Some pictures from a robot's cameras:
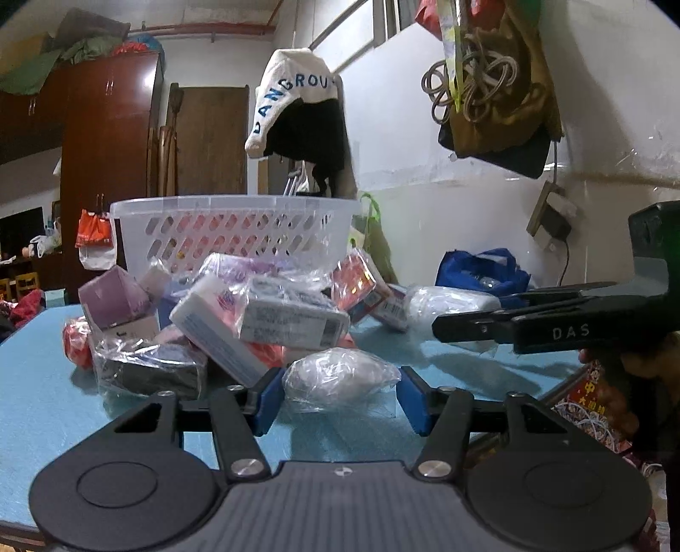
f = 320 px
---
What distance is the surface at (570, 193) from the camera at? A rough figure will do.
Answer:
21 inches
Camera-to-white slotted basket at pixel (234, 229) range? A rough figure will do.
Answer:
12 inches
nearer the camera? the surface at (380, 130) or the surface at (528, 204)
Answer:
the surface at (528, 204)
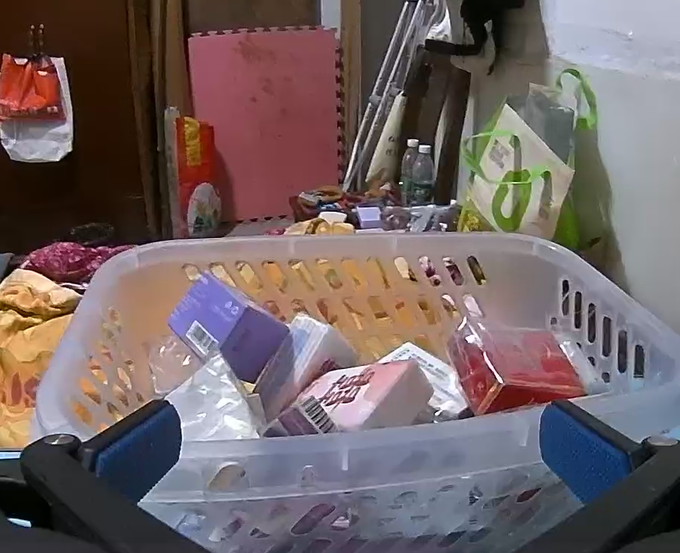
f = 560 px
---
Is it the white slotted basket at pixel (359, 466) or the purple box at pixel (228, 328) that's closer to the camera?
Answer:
the white slotted basket
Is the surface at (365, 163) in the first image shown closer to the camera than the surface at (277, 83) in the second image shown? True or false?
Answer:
true
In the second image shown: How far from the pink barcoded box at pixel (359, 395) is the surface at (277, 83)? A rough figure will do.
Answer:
101 inches
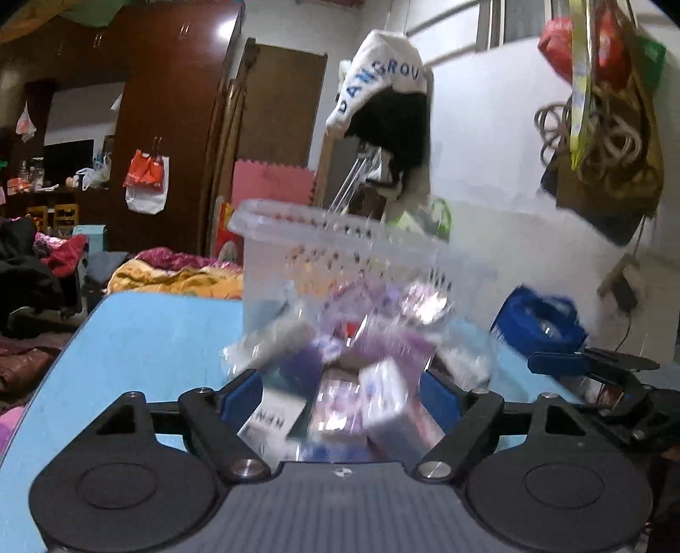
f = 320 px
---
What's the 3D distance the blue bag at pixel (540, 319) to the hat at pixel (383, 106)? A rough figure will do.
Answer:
42 inches
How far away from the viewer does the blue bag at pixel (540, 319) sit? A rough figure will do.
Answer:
29 inches
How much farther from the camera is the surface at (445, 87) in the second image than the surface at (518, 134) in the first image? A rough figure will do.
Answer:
45 inches
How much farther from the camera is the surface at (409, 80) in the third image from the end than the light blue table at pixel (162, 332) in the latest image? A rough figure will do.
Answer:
26 inches
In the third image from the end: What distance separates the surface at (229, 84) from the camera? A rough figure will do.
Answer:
95 inches
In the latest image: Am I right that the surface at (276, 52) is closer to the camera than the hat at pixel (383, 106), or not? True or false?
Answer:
false
